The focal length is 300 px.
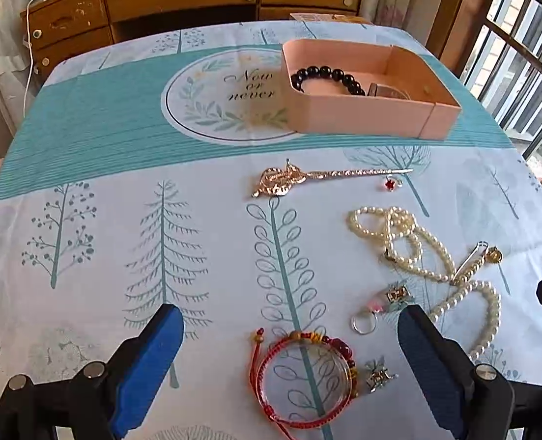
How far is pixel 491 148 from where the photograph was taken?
0.296m

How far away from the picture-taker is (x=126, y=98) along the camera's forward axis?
0.318 m

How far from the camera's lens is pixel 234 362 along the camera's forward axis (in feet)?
0.569

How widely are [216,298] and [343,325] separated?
0.087 meters

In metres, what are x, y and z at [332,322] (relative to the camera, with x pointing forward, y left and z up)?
(0.188, -0.040, -0.068)

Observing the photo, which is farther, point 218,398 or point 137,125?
point 137,125

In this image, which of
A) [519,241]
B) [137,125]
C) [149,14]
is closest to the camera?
[519,241]

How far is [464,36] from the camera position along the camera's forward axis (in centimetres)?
63.0

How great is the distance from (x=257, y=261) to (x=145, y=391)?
140 millimetres

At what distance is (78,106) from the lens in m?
0.316

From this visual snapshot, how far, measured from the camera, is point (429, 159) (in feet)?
0.901

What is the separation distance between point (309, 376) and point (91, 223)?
8.17 inches

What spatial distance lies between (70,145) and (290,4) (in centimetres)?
86.0

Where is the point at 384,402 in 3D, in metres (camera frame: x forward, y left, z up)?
(0.158, -0.071, -0.117)

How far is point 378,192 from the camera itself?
247 millimetres

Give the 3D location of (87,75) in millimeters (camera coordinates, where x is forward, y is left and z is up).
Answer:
(360, 282, 220)

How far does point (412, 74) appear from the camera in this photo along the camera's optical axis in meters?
0.324

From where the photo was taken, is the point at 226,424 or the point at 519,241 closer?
the point at 226,424

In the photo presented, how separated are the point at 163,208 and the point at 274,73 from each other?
0.734ft

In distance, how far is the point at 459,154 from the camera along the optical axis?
0.927 ft

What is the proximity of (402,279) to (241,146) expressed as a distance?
18.0 centimetres

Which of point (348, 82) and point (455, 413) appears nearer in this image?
point (455, 413)

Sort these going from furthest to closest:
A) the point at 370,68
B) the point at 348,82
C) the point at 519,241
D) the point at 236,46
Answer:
1. the point at 236,46
2. the point at 370,68
3. the point at 348,82
4. the point at 519,241
